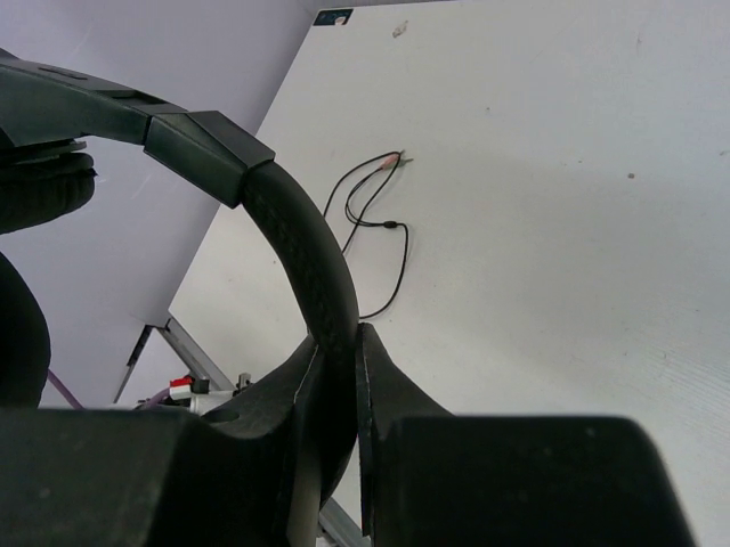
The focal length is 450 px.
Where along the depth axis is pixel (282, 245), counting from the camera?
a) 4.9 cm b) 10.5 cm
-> b
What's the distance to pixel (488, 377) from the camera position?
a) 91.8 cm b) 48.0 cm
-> b
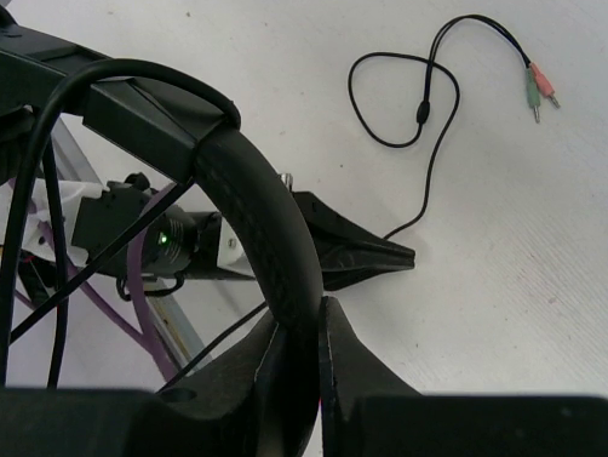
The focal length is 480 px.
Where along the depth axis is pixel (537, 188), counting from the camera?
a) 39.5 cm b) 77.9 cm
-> a
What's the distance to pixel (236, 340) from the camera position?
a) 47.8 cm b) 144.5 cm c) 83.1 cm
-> a
